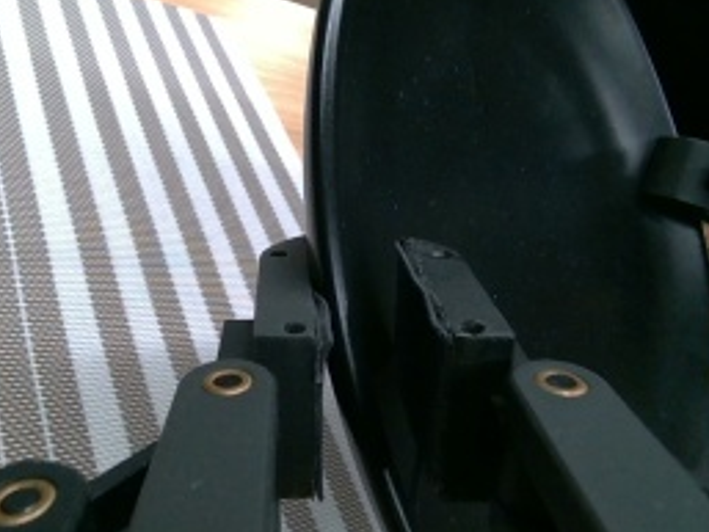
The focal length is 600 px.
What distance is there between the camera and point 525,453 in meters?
0.068

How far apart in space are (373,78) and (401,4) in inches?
1.25

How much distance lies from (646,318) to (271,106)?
9.41 inches

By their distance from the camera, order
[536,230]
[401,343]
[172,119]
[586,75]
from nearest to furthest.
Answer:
[401,343], [536,230], [586,75], [172,119]

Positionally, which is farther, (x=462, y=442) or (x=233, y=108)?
(x=233, y=108)

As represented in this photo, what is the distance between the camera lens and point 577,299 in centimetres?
19.5

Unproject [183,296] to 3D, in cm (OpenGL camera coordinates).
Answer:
(-6.7, -1.2, -23.0)

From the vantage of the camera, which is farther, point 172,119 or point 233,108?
point 233,108

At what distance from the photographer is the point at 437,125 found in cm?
16.7

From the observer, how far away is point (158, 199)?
254 millimetres

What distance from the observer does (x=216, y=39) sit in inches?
14.63

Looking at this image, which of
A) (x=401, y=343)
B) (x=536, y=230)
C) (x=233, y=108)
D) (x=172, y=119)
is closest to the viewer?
(x=401, y=343)

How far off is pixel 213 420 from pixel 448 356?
3.1 cm

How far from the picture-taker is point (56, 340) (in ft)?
0.616

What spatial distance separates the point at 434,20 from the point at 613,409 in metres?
0.133

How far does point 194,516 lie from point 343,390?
1.57 inches

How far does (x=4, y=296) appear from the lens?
0.186m

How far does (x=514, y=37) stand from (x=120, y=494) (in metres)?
0.183

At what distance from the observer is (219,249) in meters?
0.258

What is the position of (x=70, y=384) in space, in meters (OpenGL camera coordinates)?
(-0.090, -0.037, -0.182)

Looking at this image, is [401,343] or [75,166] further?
[75,166]

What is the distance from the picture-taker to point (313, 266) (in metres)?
0.095

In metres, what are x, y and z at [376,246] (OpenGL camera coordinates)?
(0.004, 0.004, -0.125)
